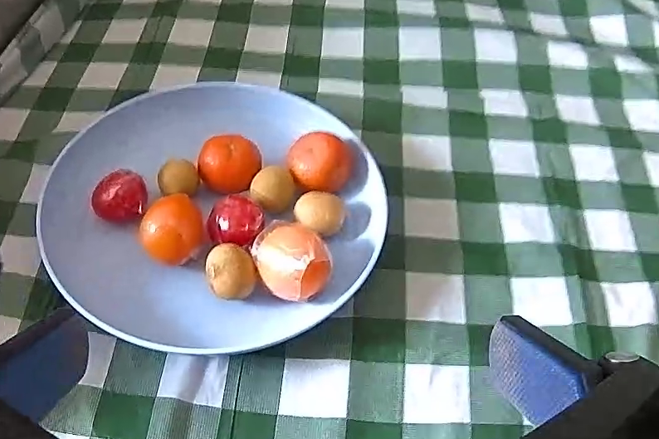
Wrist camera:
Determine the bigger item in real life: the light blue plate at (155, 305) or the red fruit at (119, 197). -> The light blue plate
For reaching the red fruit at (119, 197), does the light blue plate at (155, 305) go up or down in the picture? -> Up
